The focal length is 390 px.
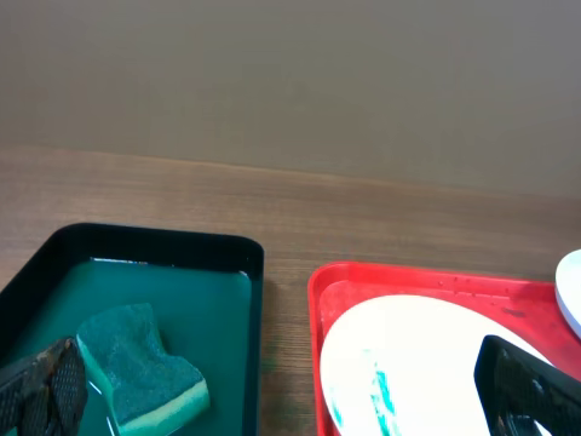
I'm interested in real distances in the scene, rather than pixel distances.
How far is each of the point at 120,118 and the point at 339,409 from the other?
1.609 ft

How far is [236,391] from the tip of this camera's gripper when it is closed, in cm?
19.5

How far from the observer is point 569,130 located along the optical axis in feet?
1.992

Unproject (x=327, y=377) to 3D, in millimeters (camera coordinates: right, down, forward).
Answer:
(25, 110, 272)

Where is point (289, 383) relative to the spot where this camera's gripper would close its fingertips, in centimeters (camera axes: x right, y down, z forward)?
(0.3, 8.5, 18.7)

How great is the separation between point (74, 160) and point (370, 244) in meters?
0.429

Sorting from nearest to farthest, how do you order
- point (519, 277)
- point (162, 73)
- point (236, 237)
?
point (236, 237) → point (519, 277) → point (162, 73)

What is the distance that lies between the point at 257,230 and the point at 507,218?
0.370 meters

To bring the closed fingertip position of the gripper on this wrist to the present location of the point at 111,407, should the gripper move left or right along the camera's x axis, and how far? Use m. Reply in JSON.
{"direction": "left", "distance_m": 0.101}

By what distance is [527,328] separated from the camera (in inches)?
14.36

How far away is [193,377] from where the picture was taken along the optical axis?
241 millimetres

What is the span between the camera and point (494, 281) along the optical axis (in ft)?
1.318

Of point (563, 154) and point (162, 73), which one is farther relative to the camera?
point (563, 154)

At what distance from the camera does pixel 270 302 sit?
13.99 inches

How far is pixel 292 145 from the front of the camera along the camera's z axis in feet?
1.956

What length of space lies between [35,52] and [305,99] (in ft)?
1.204

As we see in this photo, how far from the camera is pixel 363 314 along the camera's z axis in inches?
12.89

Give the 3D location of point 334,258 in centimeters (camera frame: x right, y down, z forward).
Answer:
(4.8, 4.4, 42.8)

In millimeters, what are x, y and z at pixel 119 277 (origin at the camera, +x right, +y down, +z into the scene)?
(-155, 54, 350)

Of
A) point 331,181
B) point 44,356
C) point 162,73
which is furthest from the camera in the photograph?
point 331,181

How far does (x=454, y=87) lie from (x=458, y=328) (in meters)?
0.373

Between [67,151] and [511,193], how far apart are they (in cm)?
70.4

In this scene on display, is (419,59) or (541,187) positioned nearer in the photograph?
(419,59)

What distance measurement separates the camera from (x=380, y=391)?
283 mm

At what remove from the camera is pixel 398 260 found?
440mm

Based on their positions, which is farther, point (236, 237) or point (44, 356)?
point (236, 237)

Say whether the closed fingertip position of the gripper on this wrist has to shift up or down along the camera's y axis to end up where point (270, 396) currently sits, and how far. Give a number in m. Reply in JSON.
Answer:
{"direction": "down", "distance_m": 0.090}
